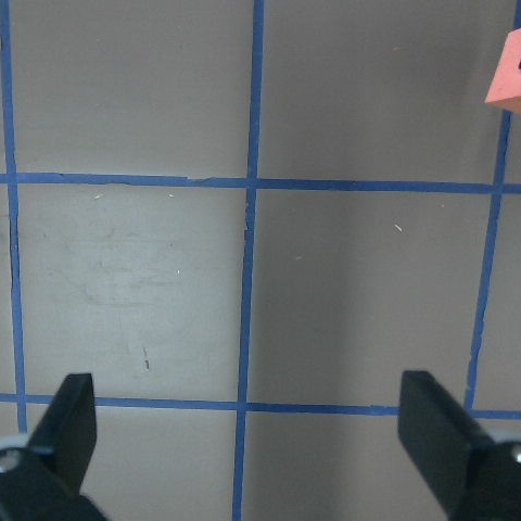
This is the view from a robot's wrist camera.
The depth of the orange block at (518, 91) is 325 millimeters.
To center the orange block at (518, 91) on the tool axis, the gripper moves 183 millimeters to the right and 109 millimeters up.
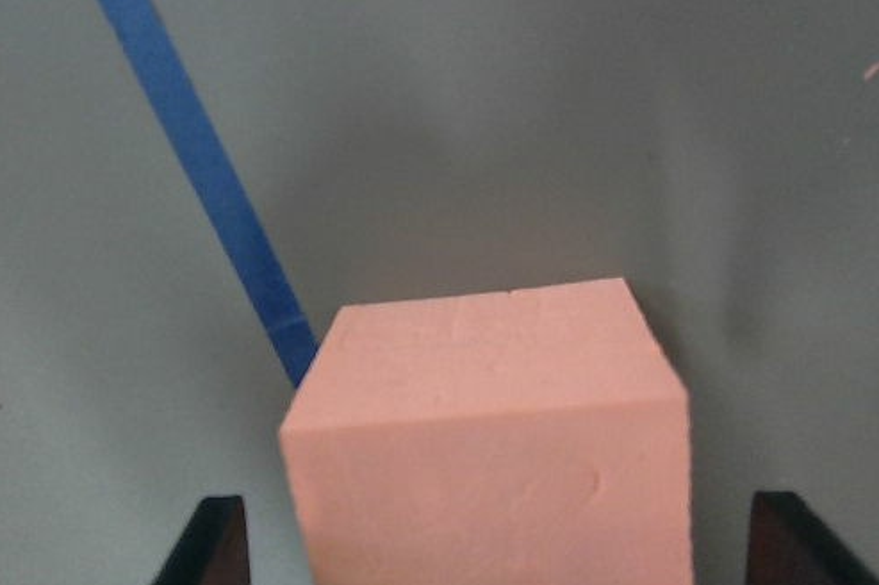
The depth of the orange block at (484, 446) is 127 millimeters.
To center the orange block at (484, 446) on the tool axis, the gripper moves 4 millimeters to the left and 24 millimeters up.
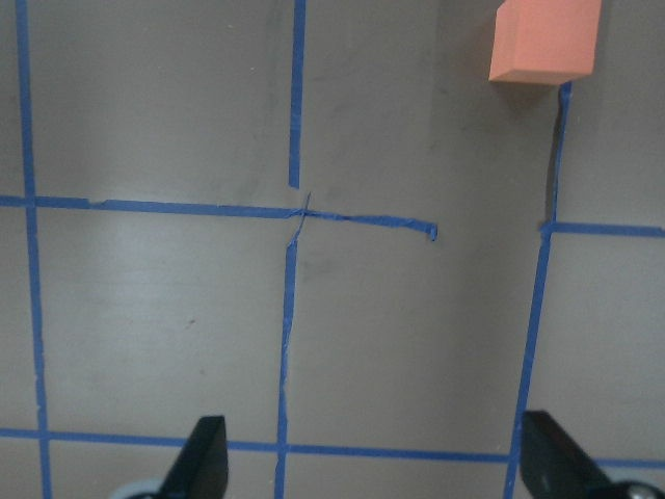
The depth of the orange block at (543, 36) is 364 millimeters.
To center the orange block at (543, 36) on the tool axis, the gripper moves 144 millimeters to the right and 198 millimeters up.
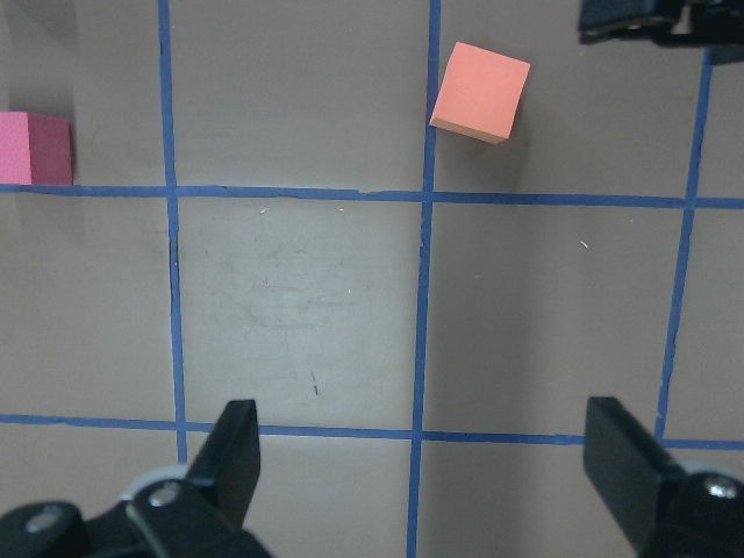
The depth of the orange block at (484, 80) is 425 millimeters.
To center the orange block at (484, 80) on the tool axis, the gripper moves 62 millimeters to the right and 134 millimeters up.
